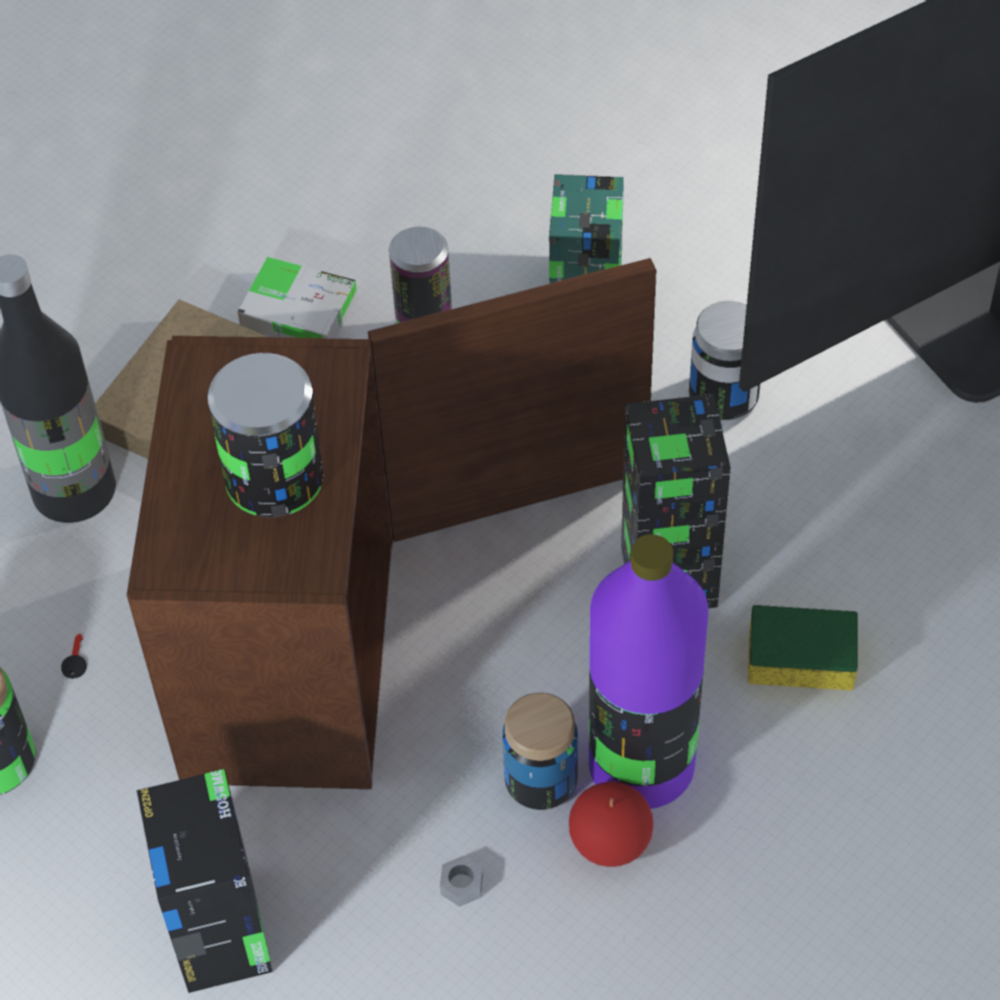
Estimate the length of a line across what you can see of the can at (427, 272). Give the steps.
True size ≈ 5.2 cm
Edge pixels: (391, 276), (449, 270)
Size in the image = √((449 - 391)² + (276 - 270)²) = 58 px
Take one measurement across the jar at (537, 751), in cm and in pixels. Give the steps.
True size ≈ 5.8 cm
Edge pixels: (503, 751), (577, 751)
Size in the image = 577 - 503 = 74 px
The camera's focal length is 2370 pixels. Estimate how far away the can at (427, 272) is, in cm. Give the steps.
Distance = focal length × true size / size in the image = 2370 × 5.2 / 58 = 212.5 cm
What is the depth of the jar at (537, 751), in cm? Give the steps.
Distance = focal length × true size / size in the image = 2370 × 5.8 / 74 = 185.8 cm
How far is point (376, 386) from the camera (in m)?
1.90
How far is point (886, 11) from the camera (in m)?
2.45
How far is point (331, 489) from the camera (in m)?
1.77
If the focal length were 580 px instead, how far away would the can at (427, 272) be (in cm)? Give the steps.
Distance = focal length × true size / size in the image = 580 × 5.2 / 58 = 52.0 cm
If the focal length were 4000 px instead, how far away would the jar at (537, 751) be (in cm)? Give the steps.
Distance = focal length × true size / size in the image = 4000 × 5.8 / 74 = 313.5 cm
